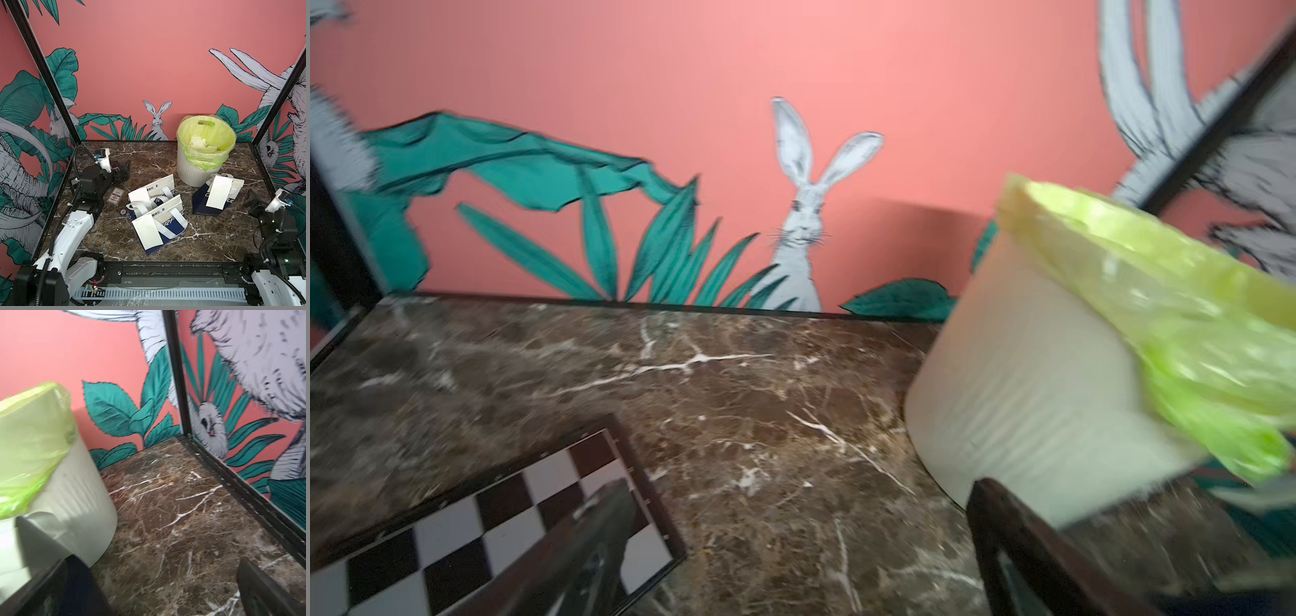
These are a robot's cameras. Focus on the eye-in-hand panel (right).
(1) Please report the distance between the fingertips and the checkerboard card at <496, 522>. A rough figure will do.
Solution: It measures 29 centimetres.
